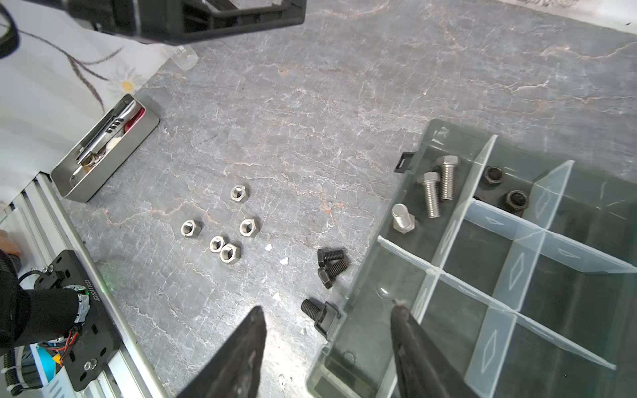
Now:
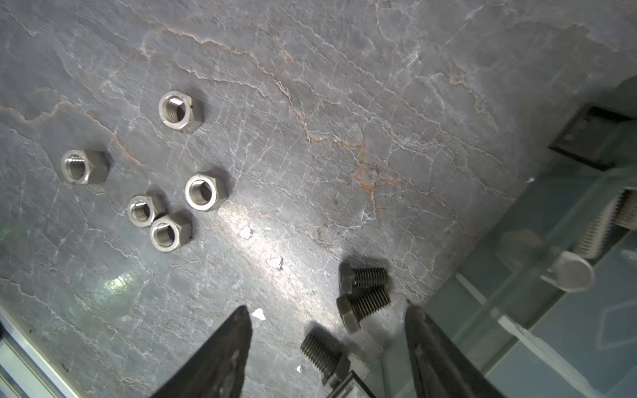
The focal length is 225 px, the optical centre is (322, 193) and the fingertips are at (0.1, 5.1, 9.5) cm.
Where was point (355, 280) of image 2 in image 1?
[326, 257]
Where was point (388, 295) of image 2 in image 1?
[345, 265]
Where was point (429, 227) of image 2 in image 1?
[362, 224]
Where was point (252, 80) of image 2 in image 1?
[271, 175]
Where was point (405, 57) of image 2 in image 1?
[336, 153]
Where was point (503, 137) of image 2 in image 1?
[385, 175]
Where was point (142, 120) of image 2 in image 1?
[220, 202]
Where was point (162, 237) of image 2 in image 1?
[225, 256]
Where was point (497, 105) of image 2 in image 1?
[379, 163]
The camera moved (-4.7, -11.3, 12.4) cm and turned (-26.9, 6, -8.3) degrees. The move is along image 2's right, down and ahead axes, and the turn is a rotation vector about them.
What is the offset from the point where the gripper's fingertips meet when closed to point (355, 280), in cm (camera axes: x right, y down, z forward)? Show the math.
Match in image 1: (326, 257)
Lens distortion: small
With the camera's turn undone = (326, 257) rotated by (26.9, -6, 8.3) degrees = (301, 148)
Disparity in y = 148 − 280 = -132 px
Pixels from centre = 148 − 193 = -45 px
Depth = (focal length × move down − pixels from centre × move ahead) ÷ disparity = (225 × (-11.3) − (-45) × 12.4) ÷ (-132) = (-2542.5 − (-558)) ÷ (-132) = -1984.5 ÷ (-132) = 15.0 cm
Right of the camera ≈ 2.2 cm
Down from the camera ≈ 5.4 cm
Offset = (right, down, depth) − fingertips = (2.2, 5.4, 15.0) − (0.1, 5.1, 9.5) = (2.1, 0.3, 5.5) cm
Between the fingers? no
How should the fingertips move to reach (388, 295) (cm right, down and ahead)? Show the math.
Match in image 1: (345, 265)
Lens distortion: small
With the camera's turn undone = (345, 265) rotated by (26.9, -6, 8.3) degrees = (318, 158)
Disparity in y = 158 − 295 = -137 px
Pixels from centre = 158 − 193 = -35 px
Depth = (focal length × move down − pixels from centre × move ahead) ÷ disparity = (225 × (-11.3) − (-35) × 12.4) ÷ (-137) = (-2542.5 − (-434)) ÷ (-137) = -2108.5 ÷ (-137) = 15.4 cm
Right of the camera ≈ 4.5 cm
Down from the camera ≈ 6.5 cm
Offset = (right, down, depth) − fingertips = (4.5, 6.5, 15.4) − (0.1, 5.1, 9.5) = (4.4, 1.4, 5.9) cm
Between the fingers? no
